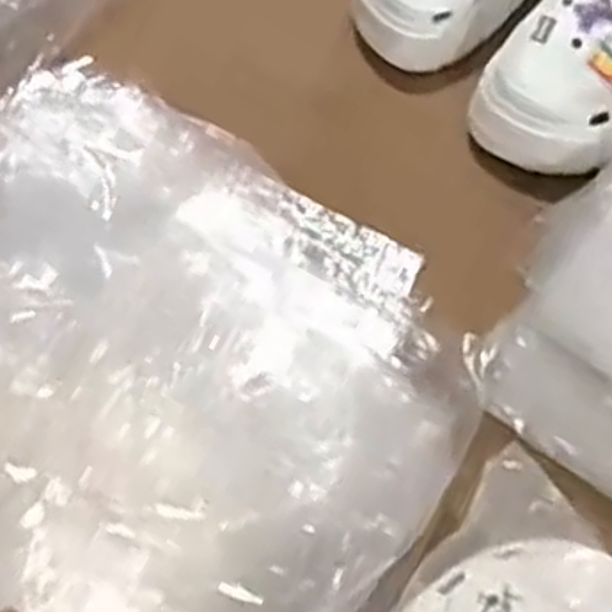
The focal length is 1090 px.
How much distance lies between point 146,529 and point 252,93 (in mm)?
373

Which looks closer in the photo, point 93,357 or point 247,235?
point 93,357

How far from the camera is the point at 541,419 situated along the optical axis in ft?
2.240

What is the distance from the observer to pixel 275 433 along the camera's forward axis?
0.592 meters

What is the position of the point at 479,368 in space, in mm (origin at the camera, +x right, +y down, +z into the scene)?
(106, 37, 679)

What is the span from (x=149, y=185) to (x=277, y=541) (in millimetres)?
240

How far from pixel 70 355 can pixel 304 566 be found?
0.546ft

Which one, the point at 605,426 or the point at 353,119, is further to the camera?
the point at 353,119

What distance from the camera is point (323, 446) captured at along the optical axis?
0.584 meters

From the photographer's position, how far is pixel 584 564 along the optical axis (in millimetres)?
586

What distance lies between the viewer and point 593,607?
56.0 centimetres

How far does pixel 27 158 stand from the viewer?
2.160ft

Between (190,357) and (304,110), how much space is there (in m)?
0.299

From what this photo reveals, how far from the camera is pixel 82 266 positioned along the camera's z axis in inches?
23.99

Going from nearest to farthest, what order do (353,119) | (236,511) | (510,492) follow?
1. (236,511)
2. (510,492)
3. (353,119)

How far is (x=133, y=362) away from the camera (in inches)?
24.15

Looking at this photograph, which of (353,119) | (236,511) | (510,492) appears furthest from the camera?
(353,119)

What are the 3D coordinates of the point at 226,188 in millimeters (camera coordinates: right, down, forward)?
(-53, -78, 718)

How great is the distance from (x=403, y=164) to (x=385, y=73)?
0.240 feet

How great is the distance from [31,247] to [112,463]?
0.435ft

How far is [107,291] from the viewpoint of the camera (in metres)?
0.601

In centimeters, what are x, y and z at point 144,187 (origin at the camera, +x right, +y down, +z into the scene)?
(-10.3, -7.5, 68.5)

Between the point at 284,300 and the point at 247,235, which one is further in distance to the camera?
the point at 247,235
